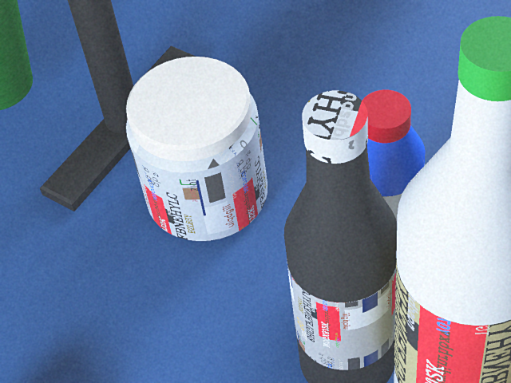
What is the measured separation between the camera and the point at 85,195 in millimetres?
776

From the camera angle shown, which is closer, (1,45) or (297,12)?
(1,45)

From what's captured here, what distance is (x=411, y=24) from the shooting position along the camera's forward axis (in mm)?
855

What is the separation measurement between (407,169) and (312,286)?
117 millimetres

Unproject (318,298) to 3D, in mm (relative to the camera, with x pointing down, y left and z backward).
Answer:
(57, -34, -578)

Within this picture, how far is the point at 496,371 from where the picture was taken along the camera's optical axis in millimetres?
560

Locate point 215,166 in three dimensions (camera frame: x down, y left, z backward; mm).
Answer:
(-16, 25, -682)

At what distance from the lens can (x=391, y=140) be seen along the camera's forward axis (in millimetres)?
633

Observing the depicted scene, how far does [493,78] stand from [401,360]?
0.227m

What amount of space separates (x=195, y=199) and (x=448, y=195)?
0.257 meters

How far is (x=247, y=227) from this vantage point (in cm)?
75.2

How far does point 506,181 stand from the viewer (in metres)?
0.467

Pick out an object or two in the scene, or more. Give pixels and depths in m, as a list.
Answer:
- bottle [341,250]: 0.547 m

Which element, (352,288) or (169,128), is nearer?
(352,288)

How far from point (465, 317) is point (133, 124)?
0.862 feet

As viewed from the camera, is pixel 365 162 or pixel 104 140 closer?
pixel 365 162

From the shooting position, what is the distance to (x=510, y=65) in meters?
0.416

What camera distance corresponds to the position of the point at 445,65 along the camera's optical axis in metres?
0.826
